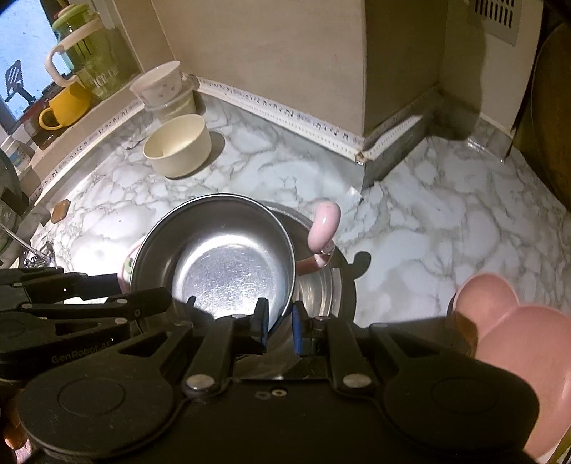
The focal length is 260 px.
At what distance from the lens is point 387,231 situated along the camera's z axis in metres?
0.298

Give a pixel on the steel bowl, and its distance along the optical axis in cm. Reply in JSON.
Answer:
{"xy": [228, 264], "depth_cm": 19.3}

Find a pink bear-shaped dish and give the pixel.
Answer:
(518, 336)

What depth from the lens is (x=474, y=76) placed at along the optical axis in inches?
10.75

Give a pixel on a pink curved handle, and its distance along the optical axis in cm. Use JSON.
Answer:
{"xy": [325, 225], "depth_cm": 15.4}

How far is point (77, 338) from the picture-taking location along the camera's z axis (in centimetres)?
8.6

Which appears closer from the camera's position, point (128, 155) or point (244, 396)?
point (244, 396)

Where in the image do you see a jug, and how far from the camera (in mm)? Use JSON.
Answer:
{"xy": [89, 54], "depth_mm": 339}

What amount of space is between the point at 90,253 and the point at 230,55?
15.45 inches

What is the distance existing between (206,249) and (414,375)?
0.172m

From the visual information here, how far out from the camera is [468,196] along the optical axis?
30.2 cm

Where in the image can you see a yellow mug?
(68, 102)

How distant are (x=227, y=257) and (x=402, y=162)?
294mm

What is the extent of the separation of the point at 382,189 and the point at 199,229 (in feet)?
0.798

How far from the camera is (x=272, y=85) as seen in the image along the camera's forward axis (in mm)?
325

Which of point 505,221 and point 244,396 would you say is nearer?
point 244,396

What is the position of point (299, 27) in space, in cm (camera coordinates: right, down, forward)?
(2.0, -22.3, 21.2)

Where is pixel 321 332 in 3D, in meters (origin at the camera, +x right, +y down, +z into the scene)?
(0.016, 0.035, 0.097)

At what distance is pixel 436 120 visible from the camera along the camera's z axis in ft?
1.236

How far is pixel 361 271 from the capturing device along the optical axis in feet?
0.918

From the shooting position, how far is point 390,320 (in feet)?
0.811

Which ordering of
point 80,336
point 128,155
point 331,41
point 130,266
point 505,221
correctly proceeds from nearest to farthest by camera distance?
1. point 80,336
2. point 130,266
3. point 331,41
4. point 505,221
5. point 128,155
